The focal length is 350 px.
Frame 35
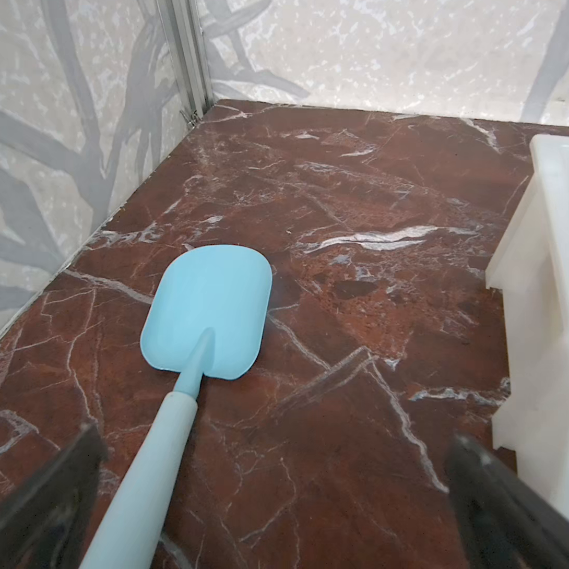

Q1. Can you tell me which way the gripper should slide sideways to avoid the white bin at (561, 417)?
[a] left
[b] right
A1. a

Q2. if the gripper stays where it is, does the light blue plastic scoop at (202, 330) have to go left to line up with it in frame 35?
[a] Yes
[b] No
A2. b

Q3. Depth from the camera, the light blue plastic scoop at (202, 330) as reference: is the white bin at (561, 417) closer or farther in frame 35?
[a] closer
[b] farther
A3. a

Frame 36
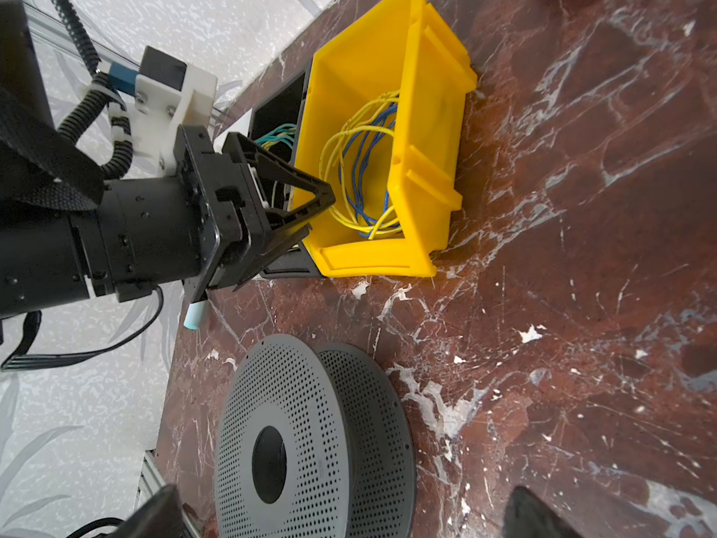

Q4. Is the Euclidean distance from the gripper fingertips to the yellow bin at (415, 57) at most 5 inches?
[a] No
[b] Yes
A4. a

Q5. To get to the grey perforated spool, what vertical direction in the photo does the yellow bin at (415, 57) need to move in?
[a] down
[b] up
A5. a

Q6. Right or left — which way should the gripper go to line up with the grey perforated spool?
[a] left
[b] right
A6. a

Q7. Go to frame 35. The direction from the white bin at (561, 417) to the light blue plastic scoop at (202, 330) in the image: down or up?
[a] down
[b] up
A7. b

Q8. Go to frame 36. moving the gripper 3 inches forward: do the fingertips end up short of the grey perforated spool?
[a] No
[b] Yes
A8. b

